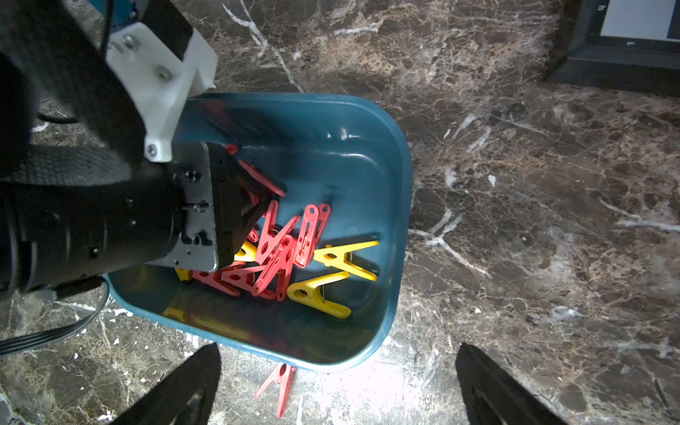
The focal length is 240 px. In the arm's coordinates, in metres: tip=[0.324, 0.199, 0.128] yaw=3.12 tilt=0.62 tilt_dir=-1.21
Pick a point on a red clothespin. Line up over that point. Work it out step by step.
Red clothespin: pixel (315, 220)
Where the gripper would land: (370, 297)
Gap right in the picture ~ -0.043 m
Gap up in the picture ~ 0.059 m
Picture right, in the arm's axes = (cos(yaw), sin(yaw)) = (cos(3.12), sin(3.12)) = (-1.000, 0.022)
Picture up, in the arm's axes = (-sin(yaw), cos(yaw)) = (-0.022, -1.000)
Move = gap right * picture right + gap up * picture up = -0.043 * (-1.000, 0.022) + 0.059 * (-0.022, -1.000) = (0.042, -0.060) m
Goal = tip + move = (0.324, 0.199) + (0.042, -0.060) = (0.366, 0.139) m
Length of the move = sqrt(0.042**2 + (-0.060)**2) = 0.073 m
Lined up already (within 0.02 m)? 0.073 >= 0.02, so no
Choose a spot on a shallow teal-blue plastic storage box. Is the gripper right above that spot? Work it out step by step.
Shallow teal-blue plastic storage box: pixel (327, 145)
Where the gripper would land: (370, 297)
Gap right in the picture ~ -0.038 m
Gap up in the picture ~ 0.122 m
Picture right, in the arm's axes = (cos(yaw), sin(yaw)) = (cos(3.12), sin(3.12)) = (-1.000, 0.022)
Picture up, in the arm's axes = (-sin(yaw), cos(yaw)) = (-0.022, -1.000)
Move = gap right * picture right + gap up * picture up = -0.038 * (-1.000, 0.022) + 0.122 * (-0.022, -1.000) = (0.035, -0.123) m
Goal = tip + move = (0.324, 0.199) + (0.035, -0.123) = (0.359, 0.076) m
Length of the move = sqrt(0.035**2 + (-0.123)**2) = 0.128 m
Lined up (within 0.02 m)? 0.128 >= 0.02, so no
